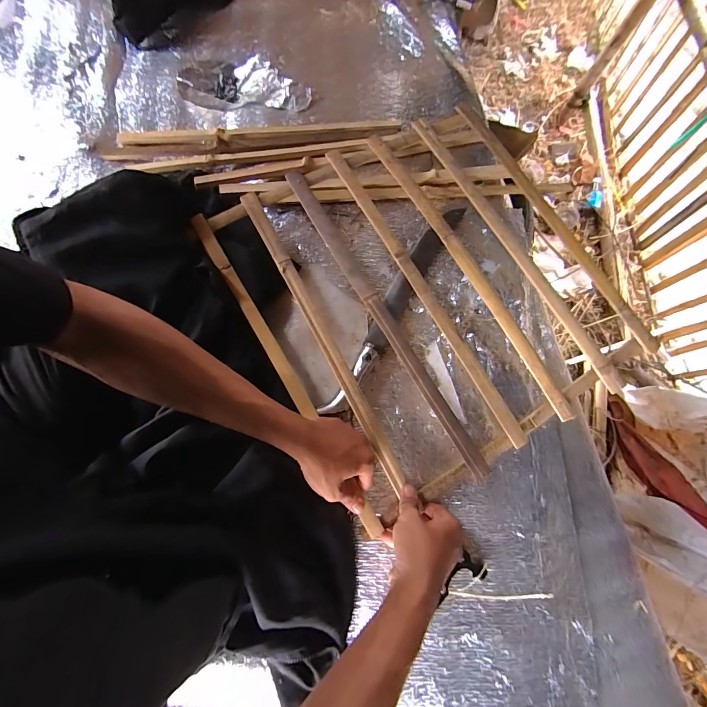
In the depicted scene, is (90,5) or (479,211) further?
(90,5)

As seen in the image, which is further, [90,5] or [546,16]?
[546,16]

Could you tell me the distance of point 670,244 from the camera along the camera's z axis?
121.4 cm

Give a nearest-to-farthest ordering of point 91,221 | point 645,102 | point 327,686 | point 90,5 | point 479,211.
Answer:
point 327,686 < point 91,221 < point 479,211 < point 90,5 < point 645,102

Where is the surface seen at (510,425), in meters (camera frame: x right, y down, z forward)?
(0.216, 0.099, 0.482)

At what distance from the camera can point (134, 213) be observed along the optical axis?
0.470 metres

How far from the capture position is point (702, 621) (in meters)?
0.788

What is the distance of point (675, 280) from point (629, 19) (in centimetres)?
100.3

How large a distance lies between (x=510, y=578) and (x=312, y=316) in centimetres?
43.9

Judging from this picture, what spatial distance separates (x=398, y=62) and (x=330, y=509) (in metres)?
0.824

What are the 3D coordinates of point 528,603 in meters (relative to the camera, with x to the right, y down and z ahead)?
(0.227, 0.324, 0.453)

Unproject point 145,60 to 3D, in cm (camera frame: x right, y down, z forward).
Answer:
(-41.6, -58.7, 70.2)

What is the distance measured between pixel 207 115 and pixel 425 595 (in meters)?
0.837

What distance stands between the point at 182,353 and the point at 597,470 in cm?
59.8

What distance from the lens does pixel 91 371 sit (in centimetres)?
33.0

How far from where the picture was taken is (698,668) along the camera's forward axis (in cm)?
94.3

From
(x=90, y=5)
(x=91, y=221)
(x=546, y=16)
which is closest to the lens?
(x=91, y=221)

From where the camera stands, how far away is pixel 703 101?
1.150m

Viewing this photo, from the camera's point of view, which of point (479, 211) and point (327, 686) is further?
point (479, 211)

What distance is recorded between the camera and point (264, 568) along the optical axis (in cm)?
38.6

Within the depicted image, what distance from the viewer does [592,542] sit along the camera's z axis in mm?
490

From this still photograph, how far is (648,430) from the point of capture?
3.351 ft

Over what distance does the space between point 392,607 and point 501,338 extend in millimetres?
381
